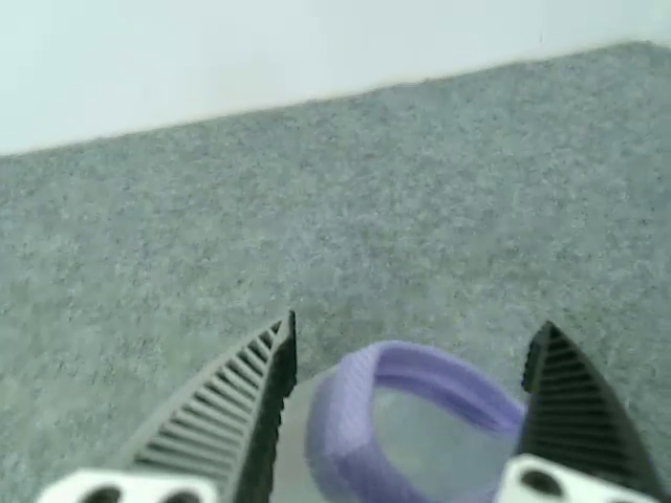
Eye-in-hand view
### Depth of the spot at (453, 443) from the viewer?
Estimated at 11.7 inches.

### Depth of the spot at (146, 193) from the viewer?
Estimated at 15.6 inches.

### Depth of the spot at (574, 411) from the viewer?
Estimated at 3.5 inches.

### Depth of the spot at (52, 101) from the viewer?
Estimated at 15.3 inches.

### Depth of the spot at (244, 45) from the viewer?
Estimated at 16.6 inches.

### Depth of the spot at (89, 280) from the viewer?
Estimated at 13.6 inches.

